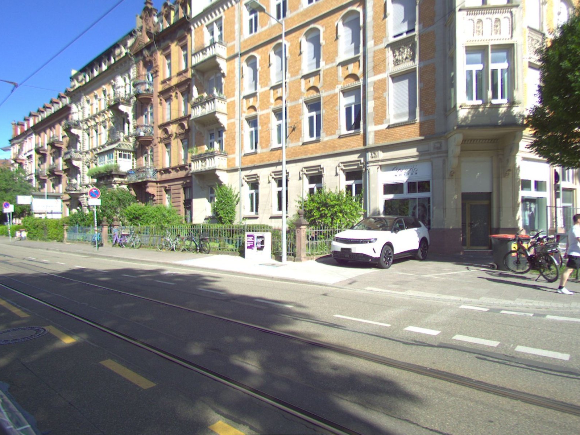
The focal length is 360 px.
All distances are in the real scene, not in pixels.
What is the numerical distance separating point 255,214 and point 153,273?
12552 mm

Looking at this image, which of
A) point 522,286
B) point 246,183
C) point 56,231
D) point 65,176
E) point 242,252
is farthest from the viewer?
point 65,176

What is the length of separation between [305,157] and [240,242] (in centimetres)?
707

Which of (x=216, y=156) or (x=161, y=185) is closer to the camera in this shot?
(x=216, y=156)

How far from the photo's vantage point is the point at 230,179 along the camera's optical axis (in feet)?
80.4

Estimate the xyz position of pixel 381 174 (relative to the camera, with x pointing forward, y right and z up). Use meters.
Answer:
(17.63, 4.41, 2.03)

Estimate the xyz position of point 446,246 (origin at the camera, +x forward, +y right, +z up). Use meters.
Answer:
(15.37, 6.57, -1.19)

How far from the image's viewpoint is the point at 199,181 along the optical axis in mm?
26228

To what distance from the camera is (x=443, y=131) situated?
15.4m

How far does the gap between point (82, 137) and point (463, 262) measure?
43.1 metres

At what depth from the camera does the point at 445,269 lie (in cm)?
1038

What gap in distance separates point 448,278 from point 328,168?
11.2 meters

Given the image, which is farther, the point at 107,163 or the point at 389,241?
the point at 107,163

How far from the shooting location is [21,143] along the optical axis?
58182 mm

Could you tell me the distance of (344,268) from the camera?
10799 millimetres

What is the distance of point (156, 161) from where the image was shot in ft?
101

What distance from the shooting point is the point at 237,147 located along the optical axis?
24020mm

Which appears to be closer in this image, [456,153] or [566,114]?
[566,114]

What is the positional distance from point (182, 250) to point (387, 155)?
10.9m

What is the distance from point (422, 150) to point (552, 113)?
598 cm

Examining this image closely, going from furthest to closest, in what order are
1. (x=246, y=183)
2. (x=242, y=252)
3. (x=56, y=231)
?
(x=56, y=231) > (x=246, y=183) > (x=242, y=252)

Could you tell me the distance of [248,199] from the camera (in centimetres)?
2403

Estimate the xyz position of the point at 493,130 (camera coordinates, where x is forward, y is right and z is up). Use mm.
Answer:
(15259, 8444, 3511)
